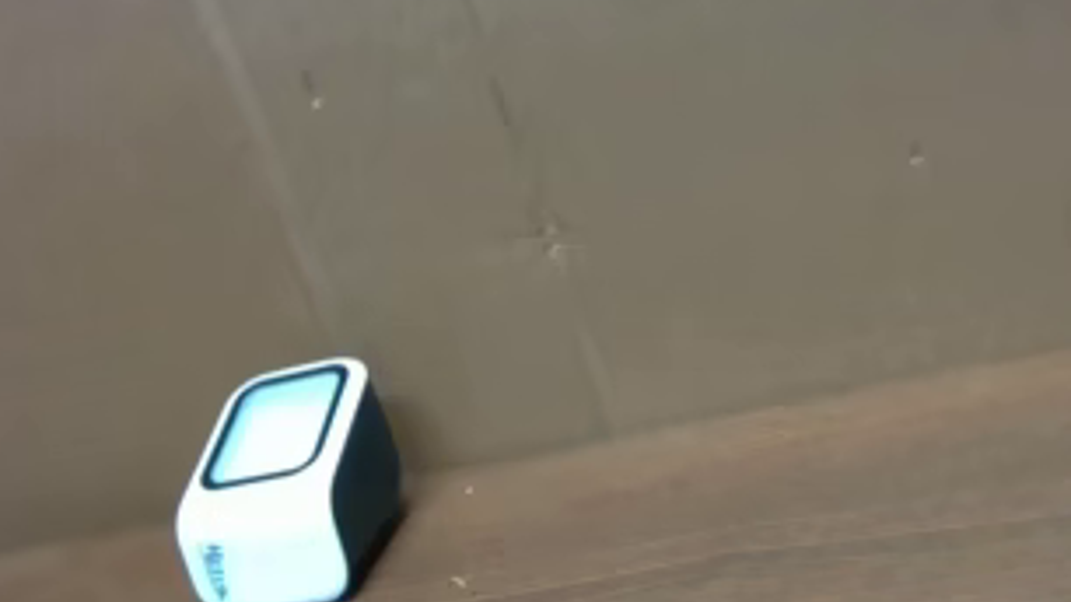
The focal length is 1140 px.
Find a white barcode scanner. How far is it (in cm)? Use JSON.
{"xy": [292, 498], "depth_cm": 55.3}
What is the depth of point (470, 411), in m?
0.674
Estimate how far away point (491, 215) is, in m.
0.612
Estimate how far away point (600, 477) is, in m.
0.615
